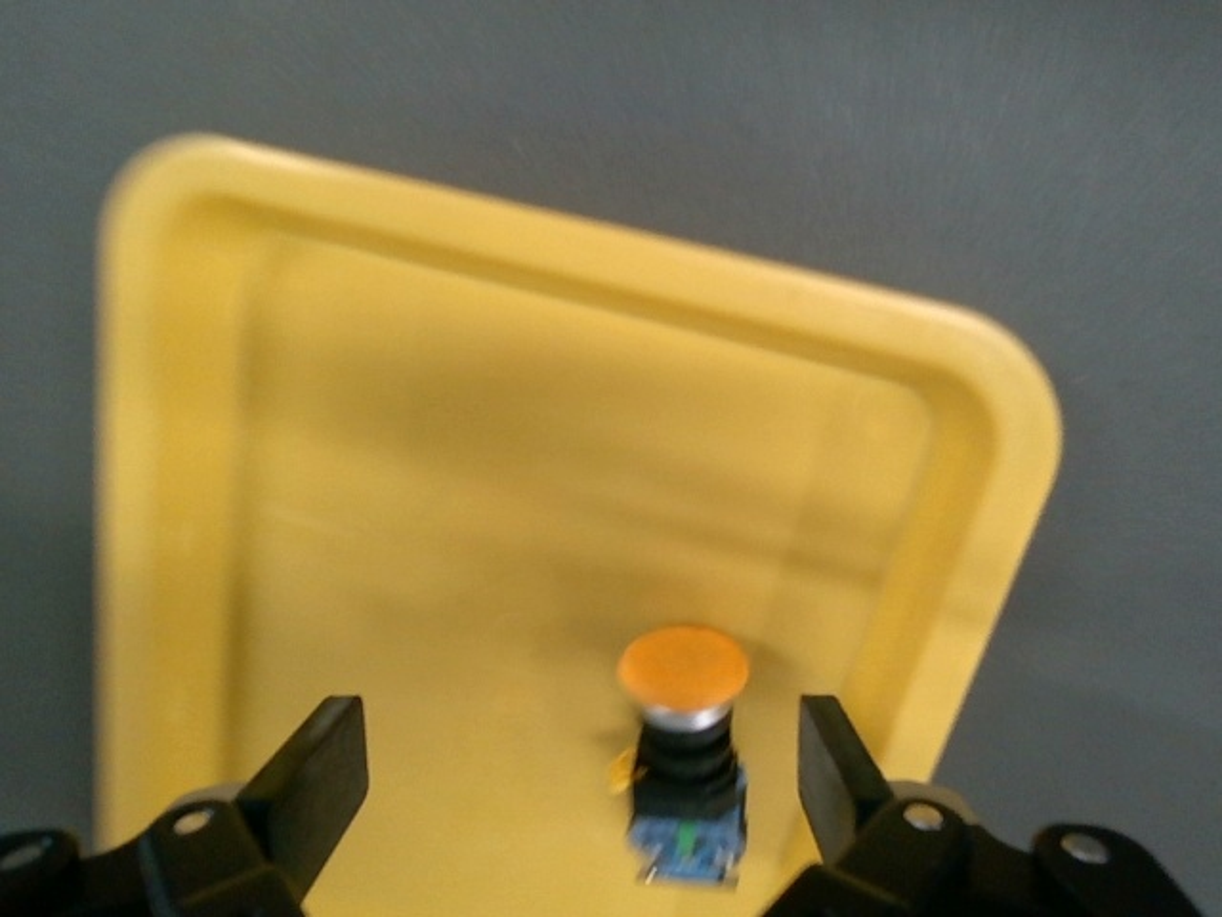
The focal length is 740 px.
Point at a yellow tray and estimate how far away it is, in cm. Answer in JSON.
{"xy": [440, 440], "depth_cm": 23.8}
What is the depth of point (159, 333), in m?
0.218
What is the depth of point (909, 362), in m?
0.192
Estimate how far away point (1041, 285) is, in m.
0.197
